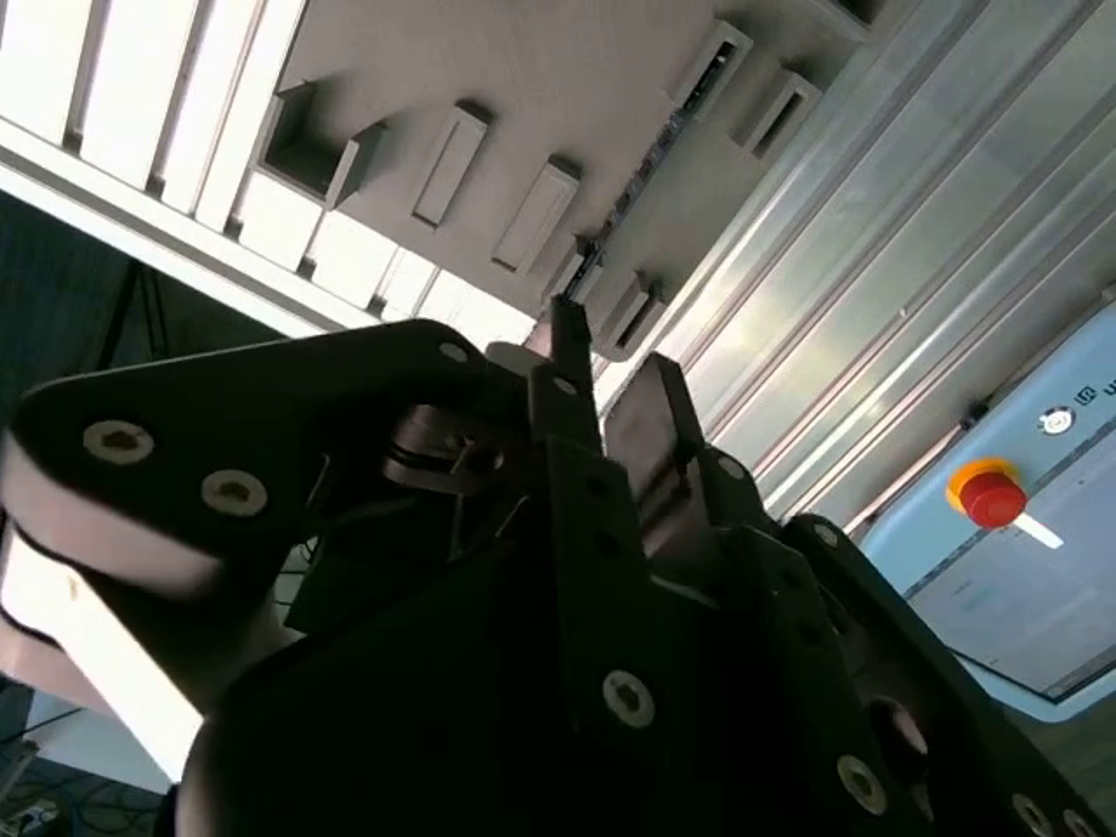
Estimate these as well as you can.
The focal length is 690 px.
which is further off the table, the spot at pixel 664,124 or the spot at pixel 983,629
the spot at pixel 983,629
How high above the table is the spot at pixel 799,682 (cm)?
28.1 centimetres
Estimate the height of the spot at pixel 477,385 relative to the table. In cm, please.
23.3 centimetres
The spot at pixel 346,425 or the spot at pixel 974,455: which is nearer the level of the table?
the spot at pixel 974,455
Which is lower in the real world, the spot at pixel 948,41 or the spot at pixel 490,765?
the spot at pixel 948,41
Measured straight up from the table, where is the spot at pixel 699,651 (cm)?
27.4 centimetres
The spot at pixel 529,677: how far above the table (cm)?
28.5 centimetres
